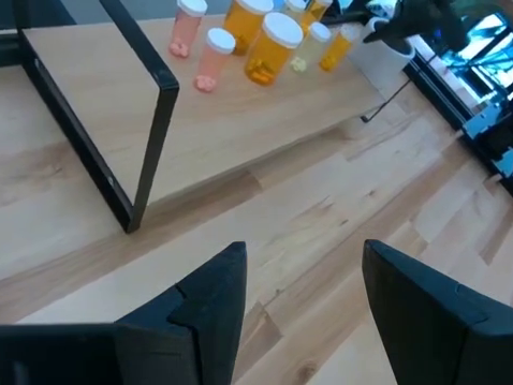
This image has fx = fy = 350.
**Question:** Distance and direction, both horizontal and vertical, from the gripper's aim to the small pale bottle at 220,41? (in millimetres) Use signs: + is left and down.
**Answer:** (59, -81)

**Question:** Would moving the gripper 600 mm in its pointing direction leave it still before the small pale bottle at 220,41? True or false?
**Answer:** False.

